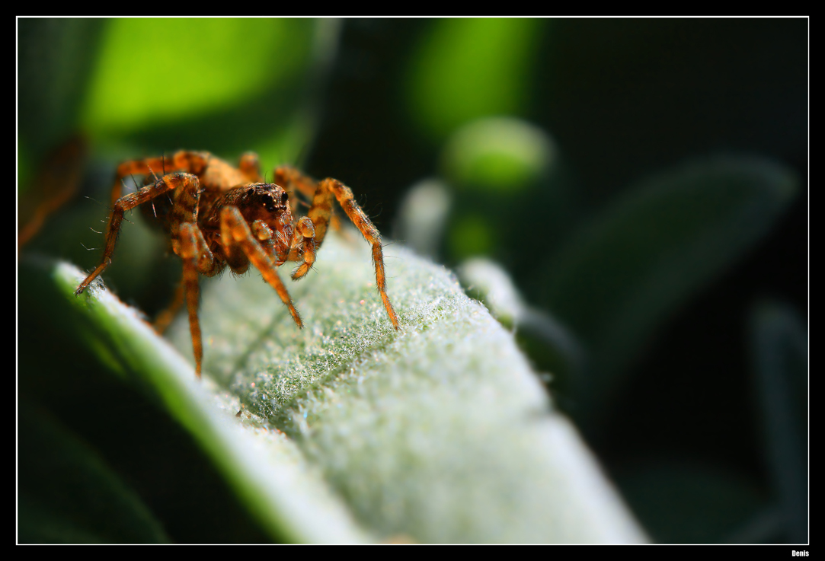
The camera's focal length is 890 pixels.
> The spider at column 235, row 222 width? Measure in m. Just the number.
0.013
